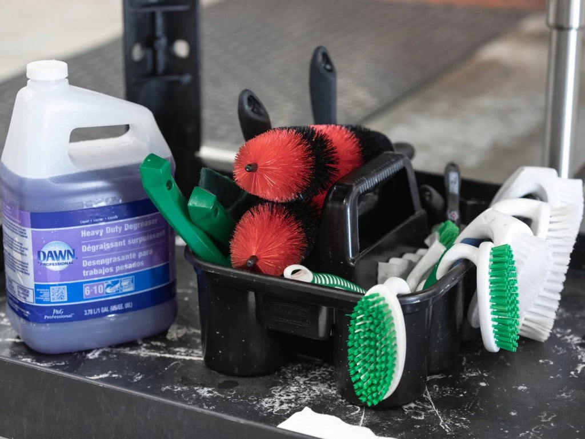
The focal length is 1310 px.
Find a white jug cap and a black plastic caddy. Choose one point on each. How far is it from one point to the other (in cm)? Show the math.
White jug cap: pixel (47, 70), depth ≈ 137.4 cm
Black plastic caddy: pixel (320, 311), depth ≈ 133.4 cm
Gap in the image plane ≈ 37.9 cm
Depth gap = 137.4 − 133.4 = 4.0 cm
Total distance = √(gap in the image plane² + depth gap²) = √(37.9² + 4.0²) = 38.1 cm
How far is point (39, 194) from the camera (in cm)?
138.5
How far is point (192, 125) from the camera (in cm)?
188.7
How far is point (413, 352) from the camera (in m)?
1.322
